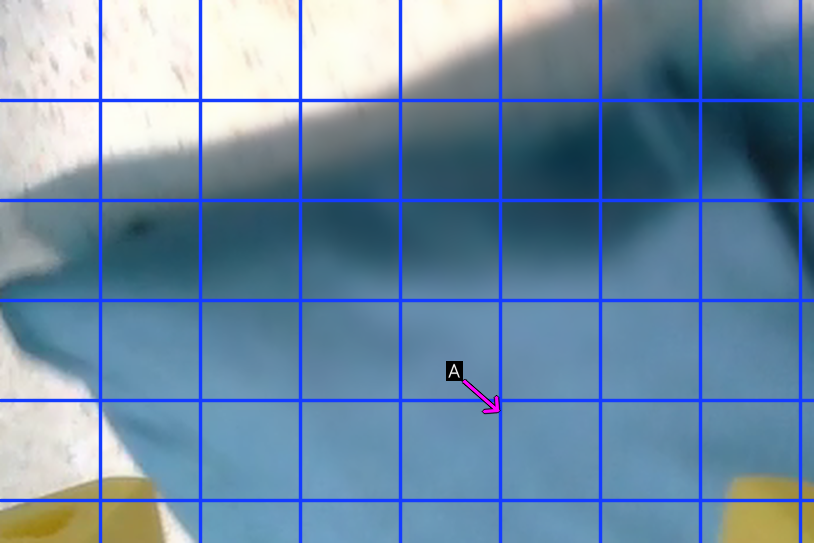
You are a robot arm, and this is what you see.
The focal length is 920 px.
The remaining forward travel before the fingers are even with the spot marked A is 8.4 centimetres.
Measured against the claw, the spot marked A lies right.
